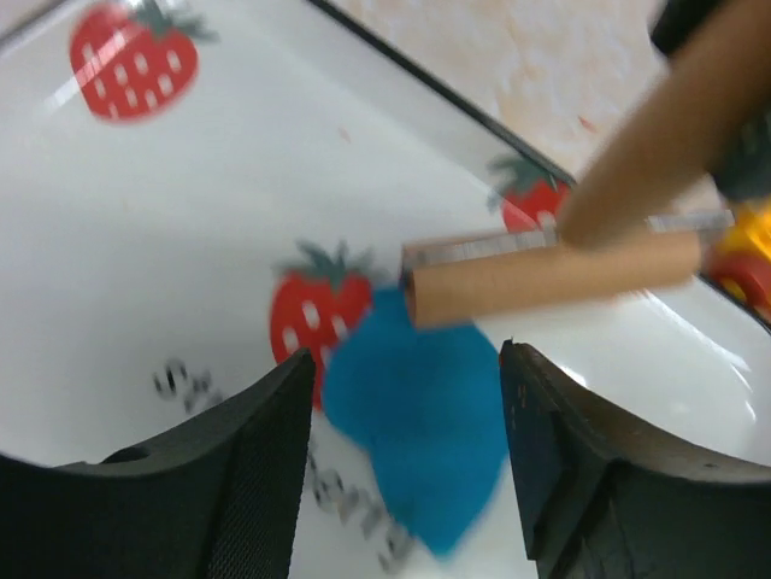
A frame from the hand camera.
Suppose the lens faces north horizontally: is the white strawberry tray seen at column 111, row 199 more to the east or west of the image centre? west
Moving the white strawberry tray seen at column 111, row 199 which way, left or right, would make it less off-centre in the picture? right
